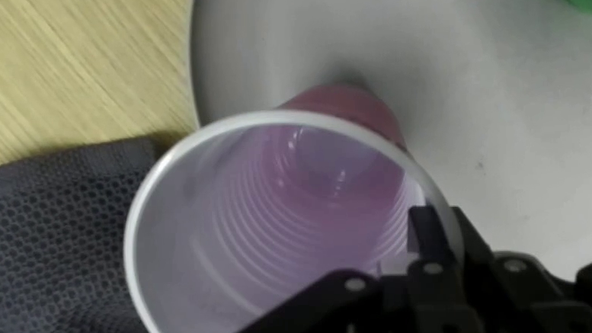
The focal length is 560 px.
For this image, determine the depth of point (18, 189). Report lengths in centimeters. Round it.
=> About 30 centimeters
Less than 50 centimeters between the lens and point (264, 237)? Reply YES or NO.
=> YES
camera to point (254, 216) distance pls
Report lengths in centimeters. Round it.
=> About 21 centimeters
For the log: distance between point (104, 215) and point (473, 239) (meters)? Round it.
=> About 0.20 meters
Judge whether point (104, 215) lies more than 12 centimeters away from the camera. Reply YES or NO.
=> YES
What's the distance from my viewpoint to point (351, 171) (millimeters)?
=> About 259 millimeters
